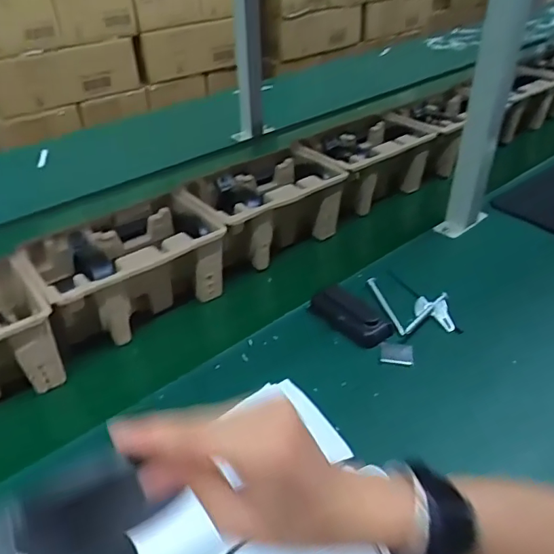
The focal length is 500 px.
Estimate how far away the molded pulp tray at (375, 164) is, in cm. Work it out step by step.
Endpoints: (297, 152), (437, 133)
Actual size ≈ 25.3 cm
Apparent size = √((437 − 297)² + (152 − 133)²) = 141 px
Distance from the camera = focal length × actual size ÷ apparent size = 500 × 25.3 ÷ 141 = 89.7 cm
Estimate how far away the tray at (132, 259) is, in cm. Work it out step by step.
Endpoints: (43, 296), (227, 230)
Actual size ≈ 25.4 cm
Apparent size = √((227 − 43)² + (296 − 230)²) = 195 px
Distance from the camera = focal length × actual size ÷ apparent size = 500 × 25.4 ÷ 195 = 65.1 cm
